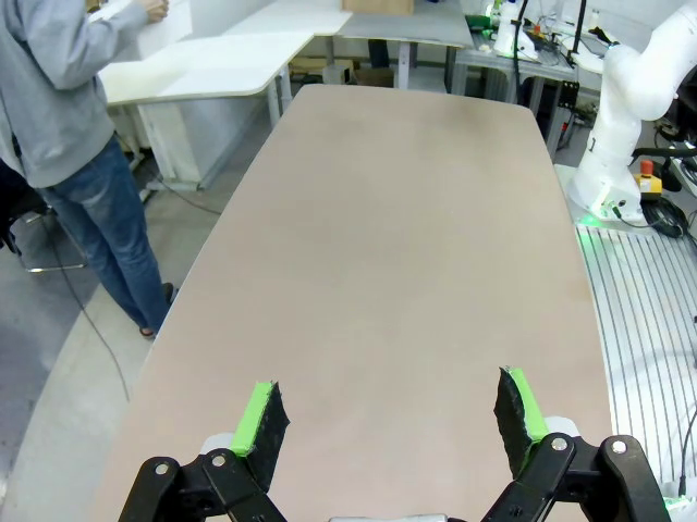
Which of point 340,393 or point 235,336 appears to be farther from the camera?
point 235,336

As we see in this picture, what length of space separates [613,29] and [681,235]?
3104 millimetres

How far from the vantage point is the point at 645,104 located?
22.65 inches

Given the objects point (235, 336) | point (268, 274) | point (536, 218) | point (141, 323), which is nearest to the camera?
point (235, 336)

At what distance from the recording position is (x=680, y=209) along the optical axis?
0.850 m

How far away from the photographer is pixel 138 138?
2.350m

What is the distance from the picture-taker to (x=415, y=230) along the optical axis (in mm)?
611

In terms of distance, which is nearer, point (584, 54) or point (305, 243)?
point (305, 243)

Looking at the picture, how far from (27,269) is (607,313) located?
2712mm

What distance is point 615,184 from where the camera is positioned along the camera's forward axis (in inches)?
30.64

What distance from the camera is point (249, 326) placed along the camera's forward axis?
0.500 metres

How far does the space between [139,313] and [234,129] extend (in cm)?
155.2

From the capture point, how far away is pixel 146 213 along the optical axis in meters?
2.110

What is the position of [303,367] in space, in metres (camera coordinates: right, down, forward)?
(-0.056, 0.119, 0.463)

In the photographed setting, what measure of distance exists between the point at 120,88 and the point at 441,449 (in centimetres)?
144.7

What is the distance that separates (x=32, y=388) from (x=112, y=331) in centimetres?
53.3

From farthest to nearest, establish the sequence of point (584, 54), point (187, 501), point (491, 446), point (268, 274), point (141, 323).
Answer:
1. point (584, 54)
2. point (141, 323)
3. point (268, 274)
4. point (491, 446)
5. point (187, 501)

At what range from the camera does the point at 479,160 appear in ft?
2.425

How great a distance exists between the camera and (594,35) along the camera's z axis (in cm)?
205.4

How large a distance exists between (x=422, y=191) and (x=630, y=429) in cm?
55.8

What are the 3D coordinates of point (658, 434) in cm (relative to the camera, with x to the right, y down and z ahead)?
(53.2, 28.8, 48.7)

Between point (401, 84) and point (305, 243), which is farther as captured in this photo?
point (401, 84)

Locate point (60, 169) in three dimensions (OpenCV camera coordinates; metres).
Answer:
(-0.727, -0.248, 0.783)
